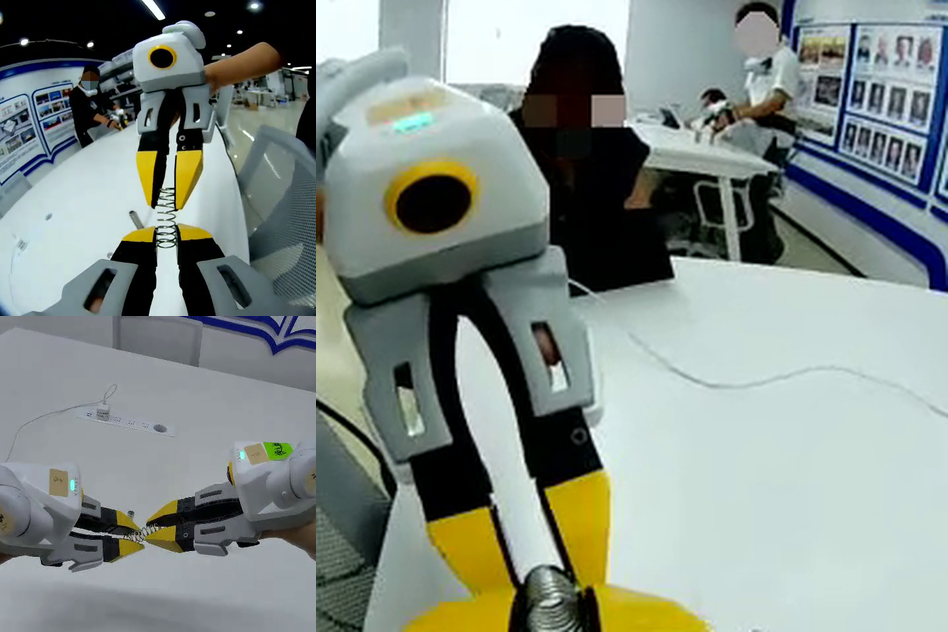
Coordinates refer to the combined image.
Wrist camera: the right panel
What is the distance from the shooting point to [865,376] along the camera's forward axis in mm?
563

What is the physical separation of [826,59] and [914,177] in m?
1.492

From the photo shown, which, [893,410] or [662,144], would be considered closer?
[893,410]

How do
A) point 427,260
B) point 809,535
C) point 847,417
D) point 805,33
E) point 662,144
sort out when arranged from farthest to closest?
point 805,33, point 662,144, point 847,417, point 809,535, point 427,260

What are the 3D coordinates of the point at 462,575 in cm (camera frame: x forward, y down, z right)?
(12.9, 8.0, -5.0)

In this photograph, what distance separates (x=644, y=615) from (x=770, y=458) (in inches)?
13.93

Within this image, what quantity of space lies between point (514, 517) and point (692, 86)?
466.3 centimetres

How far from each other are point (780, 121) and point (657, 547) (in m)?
2.669

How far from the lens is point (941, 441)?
0.468 meters

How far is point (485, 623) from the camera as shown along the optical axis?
0.251ft

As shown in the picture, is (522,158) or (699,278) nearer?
(522,158)

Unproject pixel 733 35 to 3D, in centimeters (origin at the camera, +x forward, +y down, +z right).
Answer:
(411.2, -271.3, 107.1)

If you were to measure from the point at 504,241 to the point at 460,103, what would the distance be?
5.1 cm

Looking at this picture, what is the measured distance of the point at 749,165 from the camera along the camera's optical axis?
214.1 centimetres

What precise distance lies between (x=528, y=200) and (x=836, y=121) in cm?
402.2

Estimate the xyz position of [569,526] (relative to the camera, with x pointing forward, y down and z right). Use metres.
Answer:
(0.140, 0.065, -0.018)

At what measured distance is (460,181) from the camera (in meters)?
0.129

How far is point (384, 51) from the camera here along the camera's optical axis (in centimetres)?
13.8

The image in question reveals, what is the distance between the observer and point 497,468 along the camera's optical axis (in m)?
0.353

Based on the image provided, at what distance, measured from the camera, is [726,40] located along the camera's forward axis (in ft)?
13.532

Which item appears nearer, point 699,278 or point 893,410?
point 893,410

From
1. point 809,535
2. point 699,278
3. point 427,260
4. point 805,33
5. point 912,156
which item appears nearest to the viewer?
point 427,260

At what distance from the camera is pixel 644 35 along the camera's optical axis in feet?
13.170
